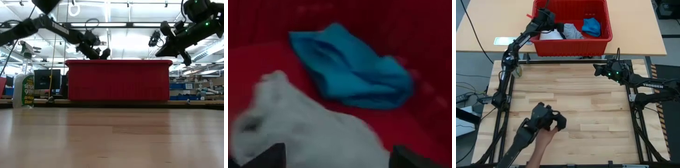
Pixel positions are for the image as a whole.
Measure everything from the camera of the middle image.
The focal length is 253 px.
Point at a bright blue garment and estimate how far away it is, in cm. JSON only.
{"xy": [353, 69], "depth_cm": 38.2}
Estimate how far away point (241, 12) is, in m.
0.34
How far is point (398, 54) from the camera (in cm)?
42.5
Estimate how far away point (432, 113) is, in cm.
40.6
